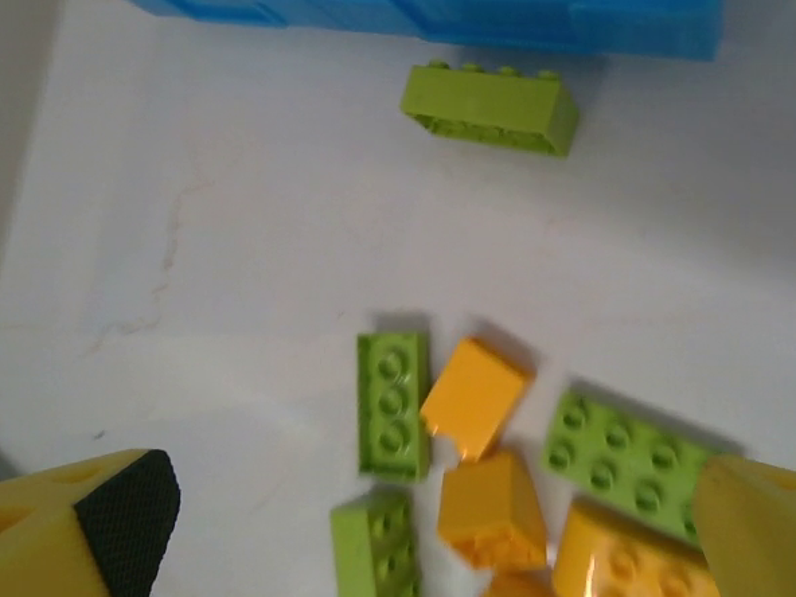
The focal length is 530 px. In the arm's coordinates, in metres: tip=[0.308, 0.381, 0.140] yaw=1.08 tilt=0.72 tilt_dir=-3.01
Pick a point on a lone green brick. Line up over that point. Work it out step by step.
Lone green brick: pixel (491, 105)
Where the gripper would land: (571, 408)
Offset right in the picture ≈ -0.023 m
Offset up in the picture ≈ 0.113 m
Picture right, in the arm's axes = (cos(yaw), sin(yaw)) = (cos(1.08), sin(1.08)) = (0.471, 0.882)
Picture up, in the arm's axes = (-sin(yaw), cos(yaw)) = (-0.882, 0.471)
Move = offset right × picture right + offset up × picture up = -0.023 × (0.471, 0.882) + 0.113 × (-0.882, 0.471) = (-0.110, 0.033) m
Goal = tip + move = (0.308, 0.381) + (-0.110, 0.033) = (0.198, 0.414) m
Length of the move = √((-0.110)² + 0.033²) = 0.115 m
Lined up before moving (within 0.02 m)? 0.115 ≥ 0.02, so no
